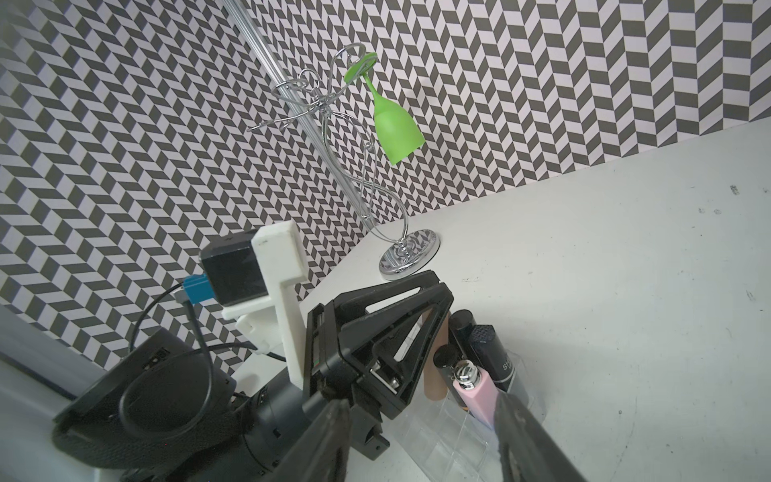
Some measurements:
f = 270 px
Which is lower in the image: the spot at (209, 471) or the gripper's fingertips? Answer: The spot at (209, 471).
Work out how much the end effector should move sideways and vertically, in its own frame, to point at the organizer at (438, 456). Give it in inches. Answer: Right: 1.0 in, then down: 6.8 in.
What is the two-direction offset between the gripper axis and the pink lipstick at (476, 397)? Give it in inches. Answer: Right: 1.7 in, then down: 2.8 in.
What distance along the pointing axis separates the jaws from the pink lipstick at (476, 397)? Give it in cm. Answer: Roughly 5.7 cm.
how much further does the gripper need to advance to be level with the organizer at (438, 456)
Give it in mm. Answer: Roughly 77 mm.
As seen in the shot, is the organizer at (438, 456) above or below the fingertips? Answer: Below.
